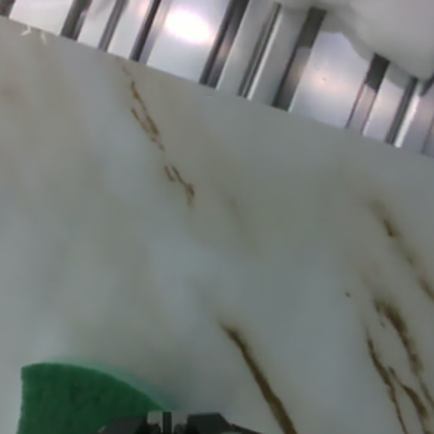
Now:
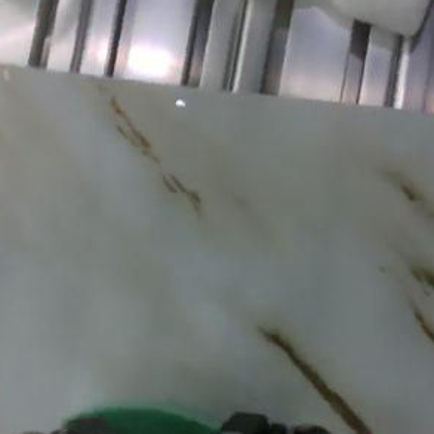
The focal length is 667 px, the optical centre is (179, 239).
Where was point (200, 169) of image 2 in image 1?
[199, 164]
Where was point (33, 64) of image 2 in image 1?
[65, 34]
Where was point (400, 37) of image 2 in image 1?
[414, 79]
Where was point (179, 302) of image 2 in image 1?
[153, 284]
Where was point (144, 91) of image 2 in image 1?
[165, 81]
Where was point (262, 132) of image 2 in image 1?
[265, 142]
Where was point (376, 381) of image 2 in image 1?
[317, 395]
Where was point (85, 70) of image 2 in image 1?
[112, 50]
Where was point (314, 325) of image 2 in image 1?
[272, 331]
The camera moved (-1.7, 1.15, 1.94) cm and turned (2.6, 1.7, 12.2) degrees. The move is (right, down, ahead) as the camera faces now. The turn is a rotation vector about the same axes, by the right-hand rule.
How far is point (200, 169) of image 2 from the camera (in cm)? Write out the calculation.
Match in image 1: (199, 164)
Lens distortion: small
With the camera's turn undone = (199, 164) rotated by (-2.6, -1.7, -12.2) degrees = (166, 194)
Parallax in x = 166 - 200 = -34 px
Pixels from centre = 166 - 179 = -13 px
Depth = (focal length · move right - pixels from centre · move ahead) / parallax = (667 · (-1.7) - (-13) · 1.94) / (-34) = (-1133.9 - (-25.22)) / (-34) = -1108.68 / (-34) = 32.6 cm
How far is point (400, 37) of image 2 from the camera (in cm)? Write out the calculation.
Match in image 1: (414, 79)
Lens distortion: small
With the camera's turn undone = (414, 79) rotated by (-2.6, -1.7, -12.2) degrees = (355, 69)
Parallax in x = 355 - 400 = -45 px
Pixels from centre = 355 - 179 = 176 px
Depth = (focal length · move right - pixels from centre · move ahead) / parallax = (667 · (-1.7) - 176 · 1.94) / (-45) = (-1133.9 - 341.44) / (-45) = -1475.34 / (-45) = 32.8 cm
